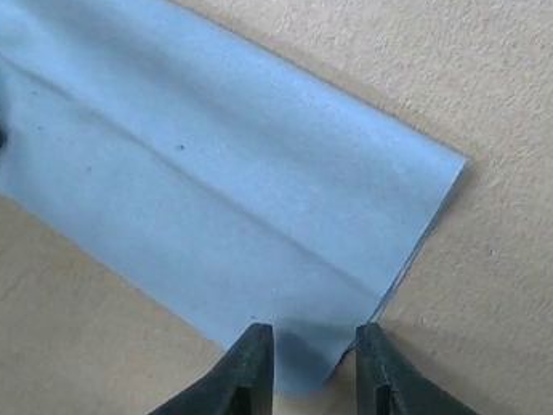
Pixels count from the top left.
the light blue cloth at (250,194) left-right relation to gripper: Left
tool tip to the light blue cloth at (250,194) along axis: 1.1 in
